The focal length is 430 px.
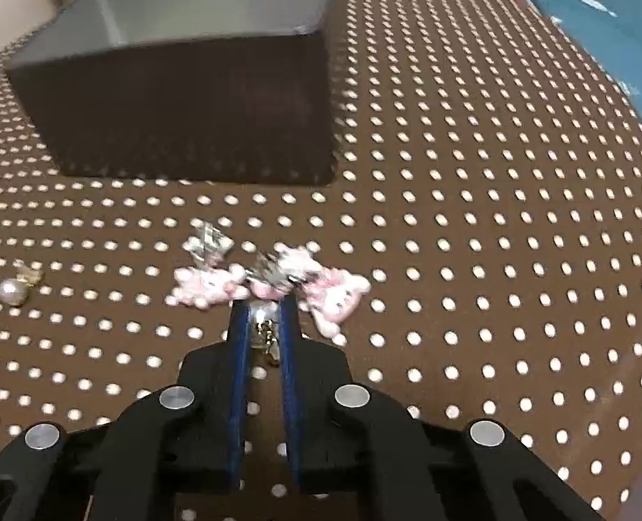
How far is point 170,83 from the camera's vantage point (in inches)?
5.43

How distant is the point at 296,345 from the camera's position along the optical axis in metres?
0.10

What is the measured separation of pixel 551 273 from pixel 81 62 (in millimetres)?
193

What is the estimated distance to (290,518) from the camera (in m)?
0.10

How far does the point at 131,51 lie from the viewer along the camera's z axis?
0.416 feet

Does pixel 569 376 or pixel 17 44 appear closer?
pixel 569 376

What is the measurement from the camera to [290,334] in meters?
0.11

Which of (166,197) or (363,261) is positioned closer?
(363,261)

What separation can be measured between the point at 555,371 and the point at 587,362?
1.4 cm

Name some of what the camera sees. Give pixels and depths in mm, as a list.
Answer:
- small pearl earring [267,331]: 135 mm
- box [192,98]: 143 mm

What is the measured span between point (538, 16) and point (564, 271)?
0.23 metres

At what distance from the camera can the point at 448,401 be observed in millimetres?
122

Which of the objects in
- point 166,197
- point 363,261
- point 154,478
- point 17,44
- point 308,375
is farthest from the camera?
point 17,44

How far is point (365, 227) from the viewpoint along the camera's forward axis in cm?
16.1

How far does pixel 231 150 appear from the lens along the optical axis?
0.537 ft

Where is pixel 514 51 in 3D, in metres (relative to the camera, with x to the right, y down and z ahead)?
(0.129, -0.127, 0.232)

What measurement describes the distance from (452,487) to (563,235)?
11.9 cm

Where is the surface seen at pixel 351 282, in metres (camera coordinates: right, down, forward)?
(0.010, 0.007, 0.143)
